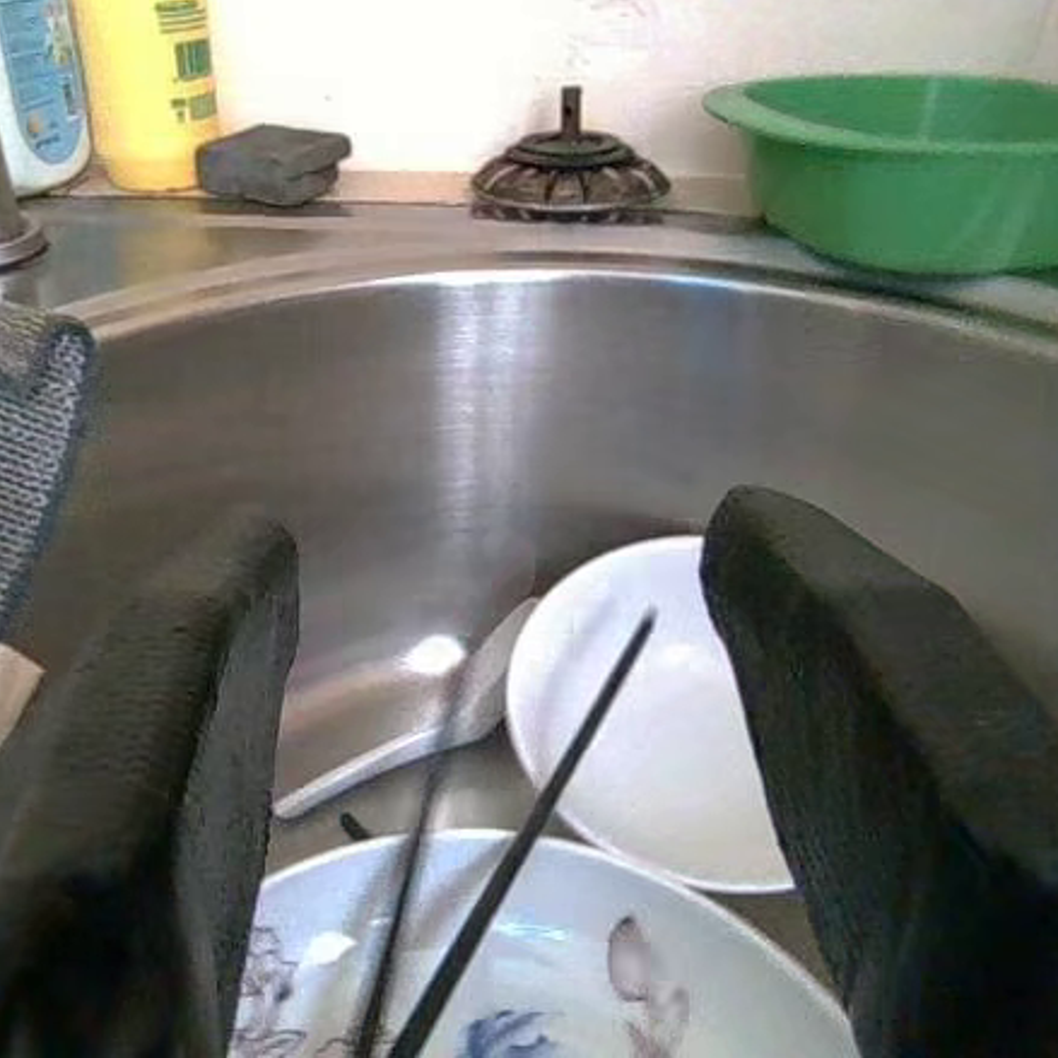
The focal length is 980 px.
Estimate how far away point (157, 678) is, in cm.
6.6
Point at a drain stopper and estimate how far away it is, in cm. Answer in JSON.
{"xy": [569, 167], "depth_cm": 36.6}
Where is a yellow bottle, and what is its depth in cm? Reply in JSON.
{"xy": [143, 34], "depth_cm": 35.9}
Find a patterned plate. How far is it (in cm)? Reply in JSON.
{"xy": [565, 974], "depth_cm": 27.1}
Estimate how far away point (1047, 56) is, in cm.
37.6
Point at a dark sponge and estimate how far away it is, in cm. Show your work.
Position in the image: (271, 160)
Endpoints: (195, 156), (339, 173)
Size in pixels = sqrt((339 - 195)^2 + (173 - 156)^2) = 145 px
True size ≈ 5.7 cm
Distance = focal length * true size / size in pixels = 980 * 5.7 / 145 = 38.5 cm
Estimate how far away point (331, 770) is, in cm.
36.3
